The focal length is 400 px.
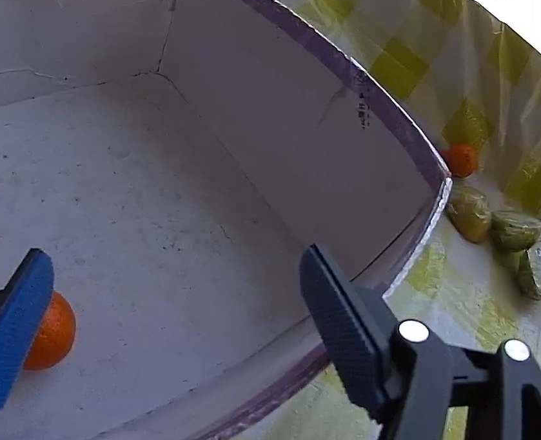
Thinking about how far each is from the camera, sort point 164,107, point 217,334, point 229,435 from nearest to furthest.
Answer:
point 229,435
point 217,334
point 164,107

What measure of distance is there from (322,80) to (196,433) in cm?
19.7

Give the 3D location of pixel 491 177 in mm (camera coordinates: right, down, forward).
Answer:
(275, -39, 435)

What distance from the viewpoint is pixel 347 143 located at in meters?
0.222

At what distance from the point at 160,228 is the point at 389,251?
0.448 ft

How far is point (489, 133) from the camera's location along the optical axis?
42.2cm

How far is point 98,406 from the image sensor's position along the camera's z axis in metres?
0.171

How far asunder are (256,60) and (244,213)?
10.3cm

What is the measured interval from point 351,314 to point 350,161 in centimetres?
14.5

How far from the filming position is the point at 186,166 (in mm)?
277

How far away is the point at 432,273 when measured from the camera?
319 mm

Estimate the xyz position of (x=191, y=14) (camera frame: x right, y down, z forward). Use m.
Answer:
(-0.055, -0.153, 0.265)

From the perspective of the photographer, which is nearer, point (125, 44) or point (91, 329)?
point (91, 329)

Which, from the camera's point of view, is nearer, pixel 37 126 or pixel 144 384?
pixel 144 384

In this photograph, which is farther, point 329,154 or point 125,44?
point 125,44

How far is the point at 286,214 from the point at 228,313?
3.19 inches

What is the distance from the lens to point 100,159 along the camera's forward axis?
253 mm

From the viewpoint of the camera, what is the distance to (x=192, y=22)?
26.8 centimetres

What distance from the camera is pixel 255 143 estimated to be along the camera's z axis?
276 millimetres

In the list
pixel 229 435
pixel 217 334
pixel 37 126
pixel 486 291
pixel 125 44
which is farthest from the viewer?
pixel 486 291

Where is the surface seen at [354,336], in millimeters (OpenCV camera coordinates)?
(20, 26, 86)

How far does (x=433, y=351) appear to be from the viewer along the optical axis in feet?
0.258

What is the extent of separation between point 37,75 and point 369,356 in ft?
0.924
